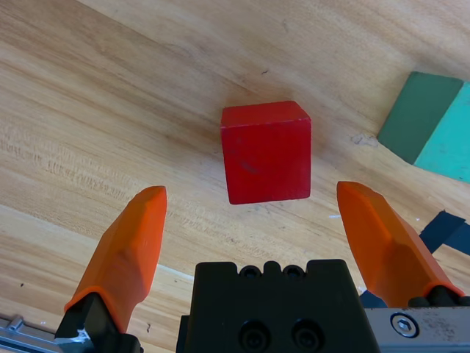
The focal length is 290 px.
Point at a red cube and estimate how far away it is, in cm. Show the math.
Location: (266, 137)
Edges: (224, 156), (309, 148)
Span in the image = sqrt((309 - 224)^2 + (156 - 148)^2) = 85 px
Real span ≈ 3.9 cm
Distance from the camera = focal length * real span / span in the image = 290 * 3.9 / 85 = 13.3 cm
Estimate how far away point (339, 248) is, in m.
0.205
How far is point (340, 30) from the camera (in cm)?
14.5
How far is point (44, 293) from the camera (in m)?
0.228
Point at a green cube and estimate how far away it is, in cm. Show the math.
Location: (424, 130)
Edges: (420, 168), (449, 78)
Span in the image = sqrt((449 - 420)^2 + (168 - 78)^2) = 95 px
Real span ≈ 4.1 cm
Distance from the camera = focal length * real span / span in the image = 290 * 4.1 / 95 = 12.5 cm
